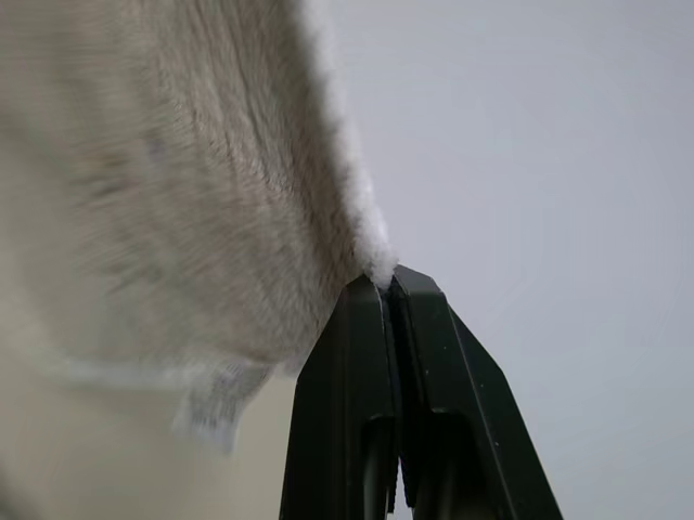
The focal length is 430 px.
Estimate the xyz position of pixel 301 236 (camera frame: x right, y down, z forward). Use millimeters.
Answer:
(-9, -5, 101)

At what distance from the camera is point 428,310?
0.075 m

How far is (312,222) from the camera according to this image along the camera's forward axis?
9.7cm

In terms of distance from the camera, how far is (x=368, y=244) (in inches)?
3.60

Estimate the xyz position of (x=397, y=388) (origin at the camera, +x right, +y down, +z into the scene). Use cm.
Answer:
(0.9, 2.0, 6.5)

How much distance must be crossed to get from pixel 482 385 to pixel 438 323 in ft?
0.041

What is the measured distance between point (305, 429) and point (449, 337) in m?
0.028

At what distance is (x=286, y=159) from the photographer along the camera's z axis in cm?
9.8

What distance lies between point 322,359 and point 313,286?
36 mm

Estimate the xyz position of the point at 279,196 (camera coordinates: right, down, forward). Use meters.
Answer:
(-0.015, -0.015, 0.102)

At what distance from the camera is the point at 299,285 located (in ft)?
0.346

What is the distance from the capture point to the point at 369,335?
70 mm

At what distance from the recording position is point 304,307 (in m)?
0.106

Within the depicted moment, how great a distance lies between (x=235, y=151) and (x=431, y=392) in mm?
72

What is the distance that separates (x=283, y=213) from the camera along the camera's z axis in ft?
0.336

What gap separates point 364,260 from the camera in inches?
3.43
